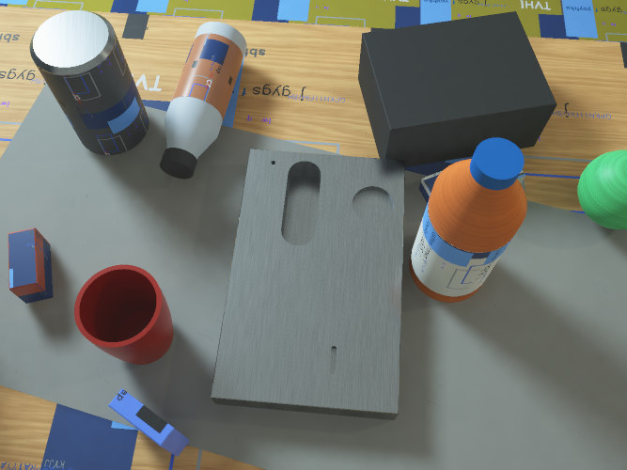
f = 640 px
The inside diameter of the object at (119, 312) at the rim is 5.4 centimeters.
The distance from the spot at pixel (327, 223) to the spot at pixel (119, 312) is 18.1 centimeters.
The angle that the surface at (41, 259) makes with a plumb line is 0°.
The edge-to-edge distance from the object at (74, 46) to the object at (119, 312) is 14.5 centimeters.
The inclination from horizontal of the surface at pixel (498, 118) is 90°.
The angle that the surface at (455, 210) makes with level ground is 61°.
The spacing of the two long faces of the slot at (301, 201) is 2.9 centimeters.
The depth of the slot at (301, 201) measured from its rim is 2.4 centimeters.
